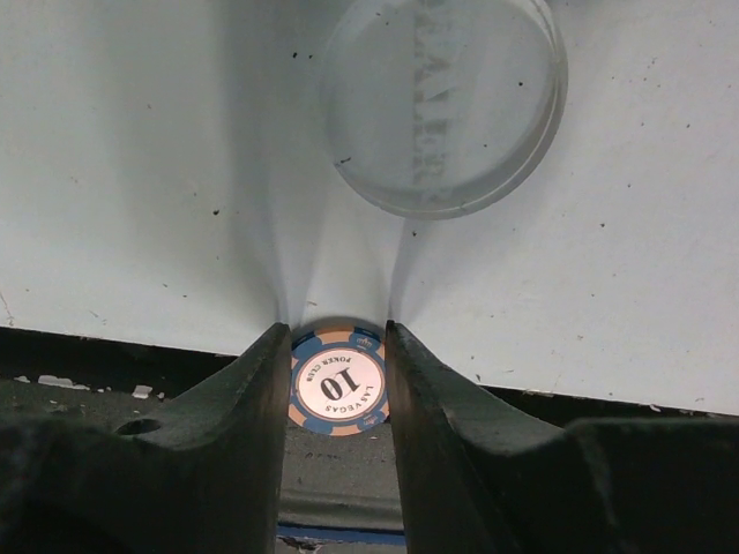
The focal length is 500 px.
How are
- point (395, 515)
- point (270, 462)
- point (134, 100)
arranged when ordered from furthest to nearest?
1. point (395, 515)
2. point (134, 100)
3. point (270, 462)

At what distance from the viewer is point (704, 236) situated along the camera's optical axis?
147 mm

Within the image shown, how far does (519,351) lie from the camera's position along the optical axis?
0.161m

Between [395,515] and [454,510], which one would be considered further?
[395,515]

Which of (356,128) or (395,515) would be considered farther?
(395,515)

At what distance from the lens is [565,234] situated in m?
0.143

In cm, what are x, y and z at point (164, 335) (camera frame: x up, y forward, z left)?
(-1.8, 14.7, 6.2)

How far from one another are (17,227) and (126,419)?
6.9 centimetres

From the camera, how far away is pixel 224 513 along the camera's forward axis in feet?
0.204

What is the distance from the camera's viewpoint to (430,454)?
0.073m

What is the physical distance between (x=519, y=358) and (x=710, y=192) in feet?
0.232

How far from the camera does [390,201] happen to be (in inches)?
5.06

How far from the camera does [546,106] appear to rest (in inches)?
4.83

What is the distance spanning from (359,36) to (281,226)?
0.168 ft

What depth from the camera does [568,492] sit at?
0.038m

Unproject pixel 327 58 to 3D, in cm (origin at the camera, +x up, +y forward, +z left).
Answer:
(5.0, 11.3, 1.0)

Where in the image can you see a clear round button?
(441, 104)

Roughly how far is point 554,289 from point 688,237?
40mm
